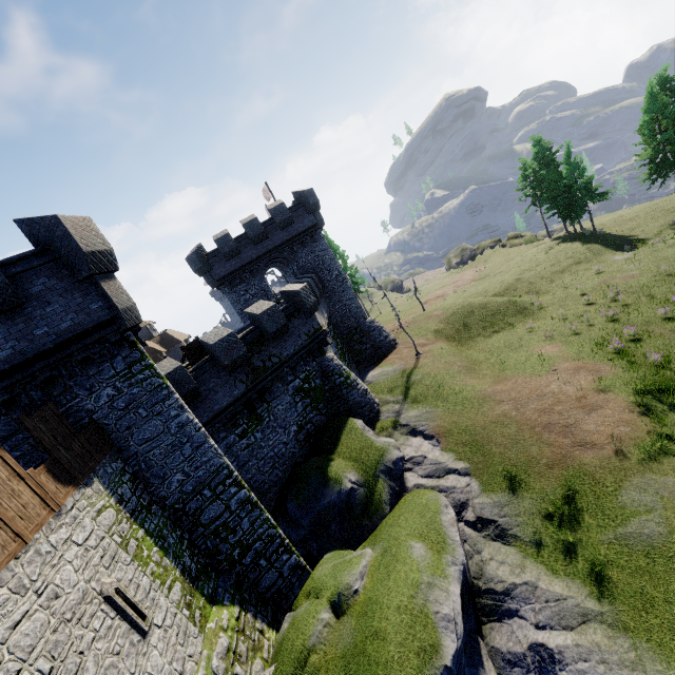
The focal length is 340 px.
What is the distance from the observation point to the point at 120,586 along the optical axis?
26.3 ft

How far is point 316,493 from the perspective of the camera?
17.2 metres

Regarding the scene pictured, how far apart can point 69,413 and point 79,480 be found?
94.0 inches

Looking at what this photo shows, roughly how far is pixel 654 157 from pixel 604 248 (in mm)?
12637

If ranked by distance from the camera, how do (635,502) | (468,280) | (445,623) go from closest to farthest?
(445,623)
(635,502)
(468,280)

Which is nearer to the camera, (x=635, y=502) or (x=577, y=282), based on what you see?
(x=635, y=502)

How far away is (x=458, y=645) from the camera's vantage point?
8938 millimetres

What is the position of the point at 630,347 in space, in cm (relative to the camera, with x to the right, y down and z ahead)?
(1616, 55, 1864)

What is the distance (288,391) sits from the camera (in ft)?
66.6

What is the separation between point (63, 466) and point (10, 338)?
3836 mm

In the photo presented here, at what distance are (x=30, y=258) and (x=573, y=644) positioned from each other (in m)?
18.5

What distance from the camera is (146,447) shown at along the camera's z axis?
36.5 feet

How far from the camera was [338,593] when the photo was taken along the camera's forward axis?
1123 centimetres

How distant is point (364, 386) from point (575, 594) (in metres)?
14.2

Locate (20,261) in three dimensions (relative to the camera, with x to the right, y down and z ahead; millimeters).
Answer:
(-8914, -2151, 9492)

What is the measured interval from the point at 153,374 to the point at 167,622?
22.9ft

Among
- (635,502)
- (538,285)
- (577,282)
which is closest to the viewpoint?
(635,502)

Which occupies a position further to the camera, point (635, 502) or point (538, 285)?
point (538, 285)

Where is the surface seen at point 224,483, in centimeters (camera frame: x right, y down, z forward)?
(-419, 540, 1248)

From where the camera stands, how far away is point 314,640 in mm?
10172

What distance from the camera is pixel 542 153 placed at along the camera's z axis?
140ft

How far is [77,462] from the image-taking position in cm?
899

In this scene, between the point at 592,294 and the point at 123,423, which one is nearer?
the point at 123,423
